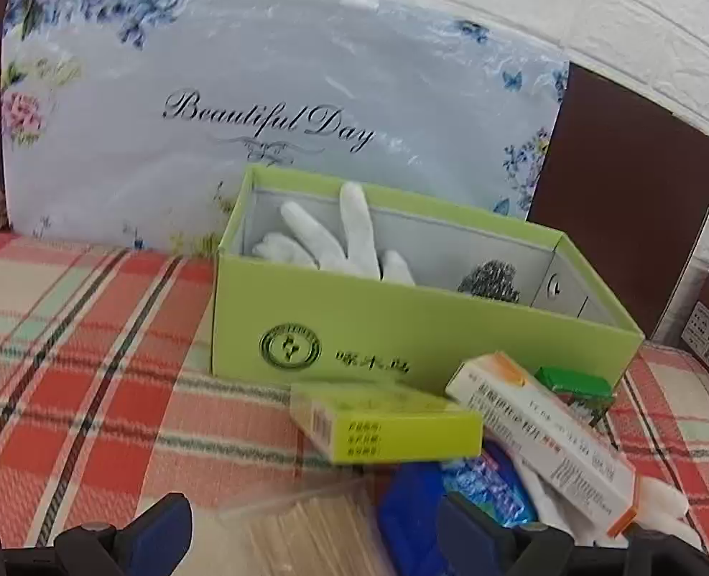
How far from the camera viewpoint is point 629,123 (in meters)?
0.43

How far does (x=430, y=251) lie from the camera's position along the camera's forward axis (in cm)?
45.1

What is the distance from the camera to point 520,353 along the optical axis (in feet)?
1.05

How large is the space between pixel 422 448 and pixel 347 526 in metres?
0.07

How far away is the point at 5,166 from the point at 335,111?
0.986 feet

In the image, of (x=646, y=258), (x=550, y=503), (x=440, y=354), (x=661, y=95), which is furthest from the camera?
(x=646, y=258)

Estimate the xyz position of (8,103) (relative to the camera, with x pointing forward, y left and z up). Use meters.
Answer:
(0.378, 0.294, 0.176)

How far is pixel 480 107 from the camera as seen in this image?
0.42 m

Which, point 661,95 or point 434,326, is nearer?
point 434,326

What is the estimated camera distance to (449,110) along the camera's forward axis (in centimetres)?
42.5

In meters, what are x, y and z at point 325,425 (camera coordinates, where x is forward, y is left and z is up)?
(0.211, 0.012, -0.055)

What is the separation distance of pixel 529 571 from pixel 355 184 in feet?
1.18

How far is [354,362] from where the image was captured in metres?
0.32

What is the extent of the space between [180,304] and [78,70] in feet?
0.73

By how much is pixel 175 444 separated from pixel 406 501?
0.415ft

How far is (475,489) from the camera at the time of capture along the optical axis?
218 mm

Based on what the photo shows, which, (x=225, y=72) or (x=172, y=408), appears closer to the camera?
(x=172, y=408)

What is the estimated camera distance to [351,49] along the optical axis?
15.65 inches

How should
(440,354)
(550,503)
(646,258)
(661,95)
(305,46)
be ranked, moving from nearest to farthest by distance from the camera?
1. (550,503)
2. (440,354)
3. (305,46)
4. (661,95)
5. (646,258)

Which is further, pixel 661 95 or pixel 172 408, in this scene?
pixel 661 95

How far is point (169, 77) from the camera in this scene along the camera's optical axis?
15.50 inches

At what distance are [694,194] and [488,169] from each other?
0.772ft

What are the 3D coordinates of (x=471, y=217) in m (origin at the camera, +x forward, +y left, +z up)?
(0.439, -0.098, 0.061)
